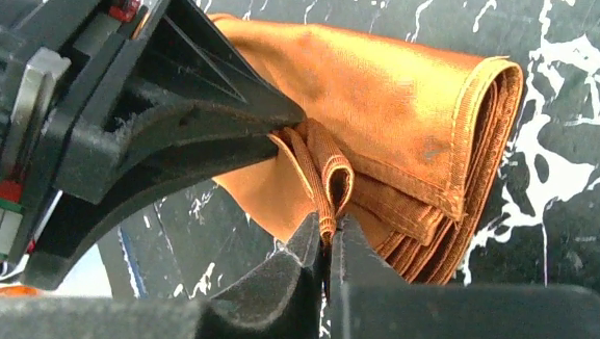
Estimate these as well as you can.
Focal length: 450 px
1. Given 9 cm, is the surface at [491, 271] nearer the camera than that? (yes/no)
No.
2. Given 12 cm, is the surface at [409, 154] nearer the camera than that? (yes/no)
No.
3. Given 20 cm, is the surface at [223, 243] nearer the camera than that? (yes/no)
No.
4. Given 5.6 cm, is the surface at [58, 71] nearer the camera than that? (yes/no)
No.
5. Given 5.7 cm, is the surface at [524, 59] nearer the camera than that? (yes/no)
No.
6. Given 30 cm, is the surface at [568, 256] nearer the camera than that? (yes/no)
Yes.
